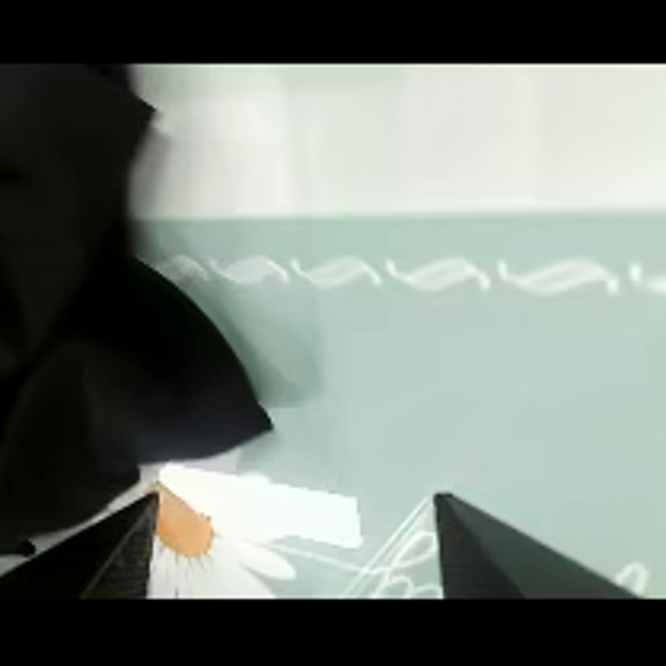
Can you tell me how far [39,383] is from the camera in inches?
11.27

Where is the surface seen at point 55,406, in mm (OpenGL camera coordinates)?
(-113, -30, -291)

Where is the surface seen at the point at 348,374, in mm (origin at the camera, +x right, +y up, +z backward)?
(6, -15, -264)

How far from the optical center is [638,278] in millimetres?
207

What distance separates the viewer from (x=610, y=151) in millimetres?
201

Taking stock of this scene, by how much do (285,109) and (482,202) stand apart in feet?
0.239

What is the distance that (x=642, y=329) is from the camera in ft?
0.689

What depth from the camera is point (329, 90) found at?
235 mm

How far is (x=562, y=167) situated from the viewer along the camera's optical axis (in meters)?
0.208

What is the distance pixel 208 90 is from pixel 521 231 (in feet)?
0.387

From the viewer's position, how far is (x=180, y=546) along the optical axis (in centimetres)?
34.6

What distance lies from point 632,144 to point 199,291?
0.529 ft

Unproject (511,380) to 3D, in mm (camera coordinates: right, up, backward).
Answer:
(56, -15, -234)

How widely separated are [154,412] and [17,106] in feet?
0.410

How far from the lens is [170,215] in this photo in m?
0.282

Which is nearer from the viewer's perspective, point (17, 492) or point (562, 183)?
point (562, 183)

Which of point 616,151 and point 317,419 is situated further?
point 317,419

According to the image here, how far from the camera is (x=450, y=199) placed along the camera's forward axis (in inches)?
8.90

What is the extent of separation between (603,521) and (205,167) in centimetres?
18.1
